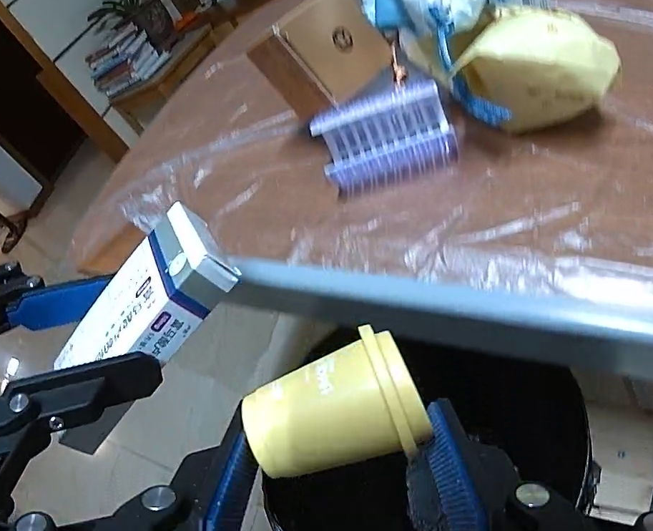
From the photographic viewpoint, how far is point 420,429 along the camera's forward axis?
3.76 inches

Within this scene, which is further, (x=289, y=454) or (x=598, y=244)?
(x=598, y=244)

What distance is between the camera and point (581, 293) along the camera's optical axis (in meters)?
0.146

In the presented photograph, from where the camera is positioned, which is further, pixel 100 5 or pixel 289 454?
pixel 100 5

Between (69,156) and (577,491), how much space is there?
3637 millimetres

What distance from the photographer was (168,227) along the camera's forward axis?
167 mm

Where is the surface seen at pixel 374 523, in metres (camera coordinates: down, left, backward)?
(0.164, -0.029, -0.247)

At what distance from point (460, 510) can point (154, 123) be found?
443 mm

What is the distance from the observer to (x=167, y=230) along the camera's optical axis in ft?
0.547

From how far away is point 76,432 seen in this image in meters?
0.137

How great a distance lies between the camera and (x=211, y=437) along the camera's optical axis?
3.682ft

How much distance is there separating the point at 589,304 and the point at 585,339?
1.9 centimetres

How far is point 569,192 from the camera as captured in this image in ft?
0.567

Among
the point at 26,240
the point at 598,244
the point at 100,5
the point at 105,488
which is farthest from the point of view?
the point at 26,240

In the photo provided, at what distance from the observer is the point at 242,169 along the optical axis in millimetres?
284

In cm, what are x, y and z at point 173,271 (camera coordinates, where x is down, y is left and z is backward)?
(0.1, 5.2, -14.4)

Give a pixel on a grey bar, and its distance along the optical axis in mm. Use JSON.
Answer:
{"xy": [481, 310], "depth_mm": 145}

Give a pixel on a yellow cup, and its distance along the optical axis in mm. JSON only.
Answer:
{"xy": [332, 421], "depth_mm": 99}

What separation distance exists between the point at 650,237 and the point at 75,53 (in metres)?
2.060
